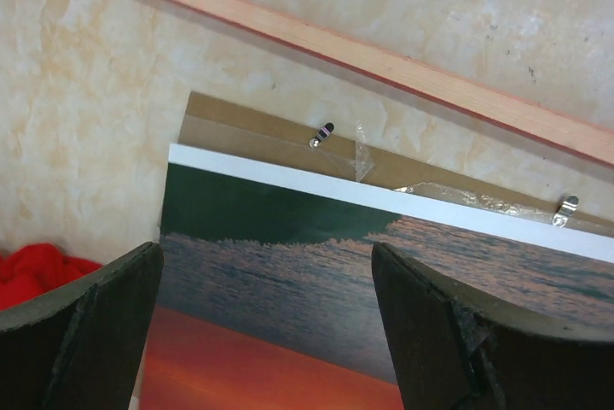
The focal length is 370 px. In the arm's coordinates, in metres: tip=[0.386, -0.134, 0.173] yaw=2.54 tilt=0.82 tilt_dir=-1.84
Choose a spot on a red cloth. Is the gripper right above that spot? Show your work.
Red cloth: pixel (0, 269)
Spot straight below the gripper: (327, 210)
Gap right in the image ≈ -0.308 m
Gap up in the image ≈ -0.064 m
Image right, in the arm's axes = (cos(yaw), sin(yaw)) = (cos(2.54), sin(2.54)) = (-0.824, 0.566)
Image up, in the arm's axes = (-sin(yaw), cos(yaw)) = (-0.566, -0.824)
Move = gap right × image right + gap up × image up = -0.308 × (-0.824, 0.566) + (-0.064) × (-0.566, -0.824) = (0.290, -0.122) m
New position = tip + move = (0.386, -0.134) + (0.290, -0.122) = (0.676, -0.256) m
Distance to move = √(0.290² + (-0.122)²) = 0.315 m
Lined up (within 0.02 m)? 0.315 ≥ 0.02, so no
